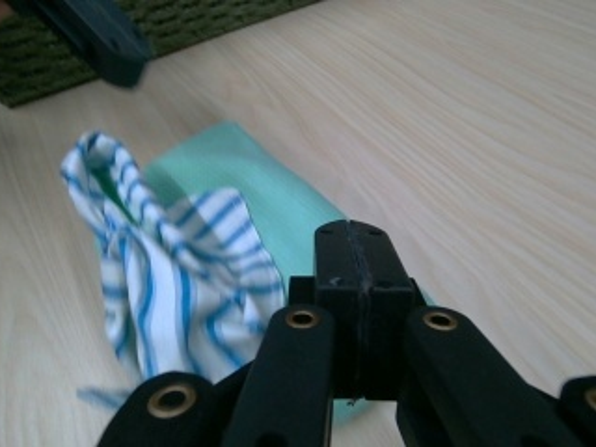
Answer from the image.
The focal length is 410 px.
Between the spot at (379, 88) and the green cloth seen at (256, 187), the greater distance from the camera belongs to the spot at (379, 88).
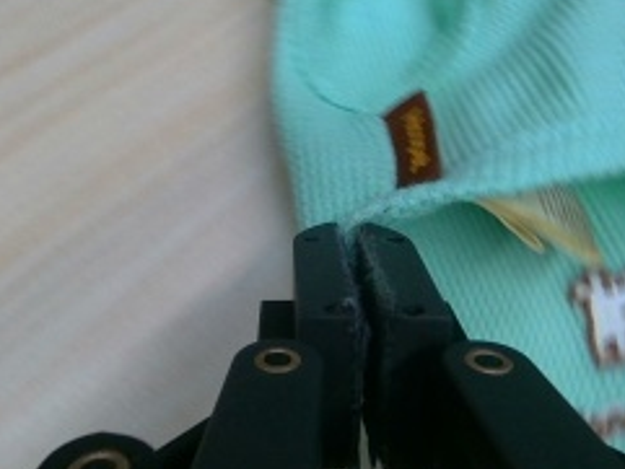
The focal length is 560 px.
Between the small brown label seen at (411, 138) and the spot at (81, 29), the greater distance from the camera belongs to the spot at (81, 29).
